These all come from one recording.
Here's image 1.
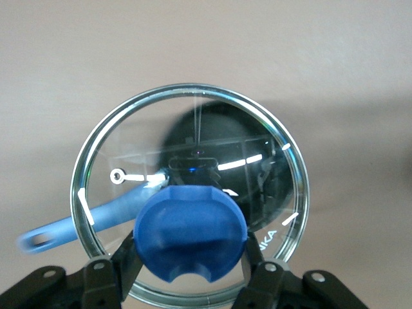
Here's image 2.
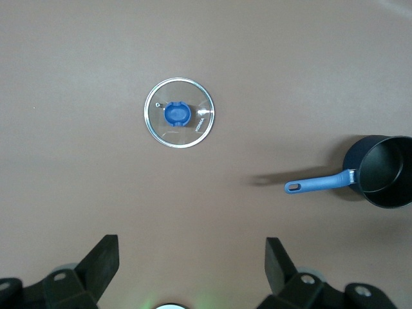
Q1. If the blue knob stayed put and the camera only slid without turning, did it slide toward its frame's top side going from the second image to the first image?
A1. Yes.

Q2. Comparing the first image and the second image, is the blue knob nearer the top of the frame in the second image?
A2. Yes.

